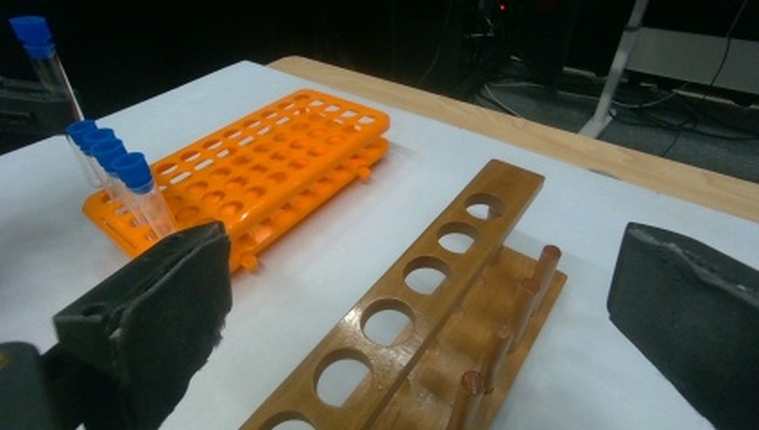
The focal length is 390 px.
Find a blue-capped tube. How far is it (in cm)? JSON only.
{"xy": [129, 165], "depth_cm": 20.6}
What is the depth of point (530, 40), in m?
1.787
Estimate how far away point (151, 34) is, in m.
1.043
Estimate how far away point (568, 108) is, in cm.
178.4
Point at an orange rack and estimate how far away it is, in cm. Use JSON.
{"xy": [255, 176], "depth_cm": 30.8}
